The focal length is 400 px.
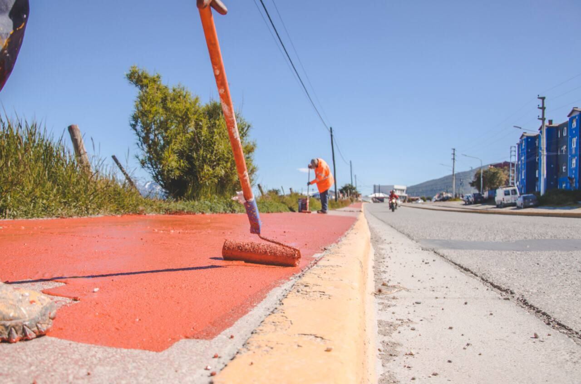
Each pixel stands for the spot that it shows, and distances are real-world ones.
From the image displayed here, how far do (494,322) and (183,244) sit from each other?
261cm

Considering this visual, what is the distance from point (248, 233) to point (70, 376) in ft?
13.0

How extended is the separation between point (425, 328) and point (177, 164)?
973cm

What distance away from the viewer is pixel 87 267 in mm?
2357

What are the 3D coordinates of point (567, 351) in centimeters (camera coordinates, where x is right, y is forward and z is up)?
(118, 170, -68)

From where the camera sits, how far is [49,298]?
1342 mm

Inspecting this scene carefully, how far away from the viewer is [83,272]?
86.5 inches

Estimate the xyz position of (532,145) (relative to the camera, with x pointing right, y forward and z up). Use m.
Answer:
(38.19, 62.75, 7.30)

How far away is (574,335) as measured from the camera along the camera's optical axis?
187cm

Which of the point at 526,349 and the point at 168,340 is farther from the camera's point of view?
the point at 526,349

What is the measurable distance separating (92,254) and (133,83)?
9604mm

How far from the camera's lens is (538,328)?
2010 mm

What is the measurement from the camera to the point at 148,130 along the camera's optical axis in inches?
426

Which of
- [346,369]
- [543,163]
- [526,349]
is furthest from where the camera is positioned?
[543,163]

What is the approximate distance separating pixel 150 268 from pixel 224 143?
9647 mm

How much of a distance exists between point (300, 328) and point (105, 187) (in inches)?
274

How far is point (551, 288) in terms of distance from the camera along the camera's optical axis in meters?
2.81

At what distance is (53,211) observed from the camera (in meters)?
5.73

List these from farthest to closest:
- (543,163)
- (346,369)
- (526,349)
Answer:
(543,163) → (526,349) → (346,369)

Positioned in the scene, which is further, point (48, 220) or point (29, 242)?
point (48, 220)

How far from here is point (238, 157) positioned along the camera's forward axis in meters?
2.43

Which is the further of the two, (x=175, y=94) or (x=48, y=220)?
(x=175, y=94)

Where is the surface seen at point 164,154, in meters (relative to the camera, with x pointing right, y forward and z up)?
(-3.35, 10.59, 1.00)
